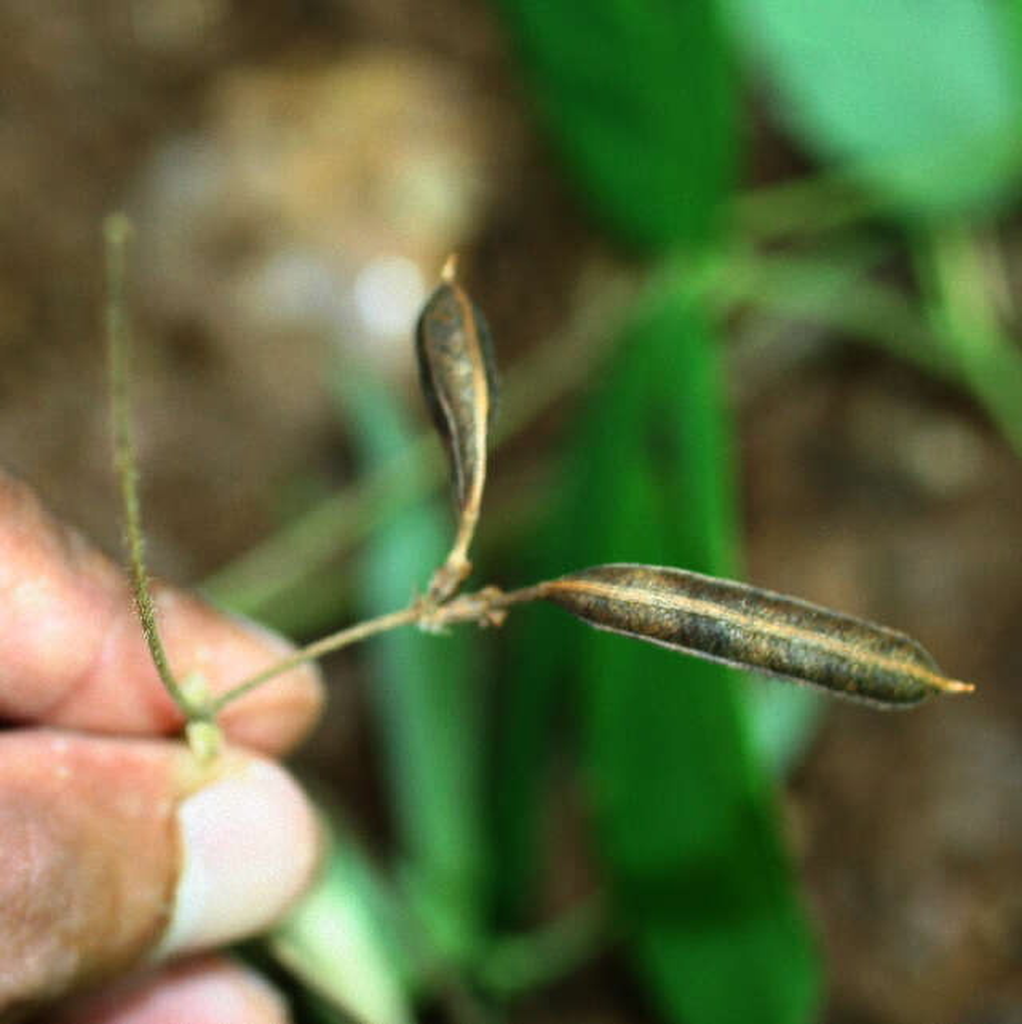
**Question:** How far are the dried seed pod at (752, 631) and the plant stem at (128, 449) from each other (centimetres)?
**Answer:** Approximately 4.8 centimetres.

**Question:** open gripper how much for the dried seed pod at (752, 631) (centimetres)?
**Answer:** Around 0.6 centimetres across.

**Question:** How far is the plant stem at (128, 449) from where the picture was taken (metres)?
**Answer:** 0.146 metres, roughly.

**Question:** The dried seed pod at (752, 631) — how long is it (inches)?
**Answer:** Roughly 1.3 inches at its longest.

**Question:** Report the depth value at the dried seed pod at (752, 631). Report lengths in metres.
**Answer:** The camera is 0.150 metres from the dried seed pod at (752, 631).

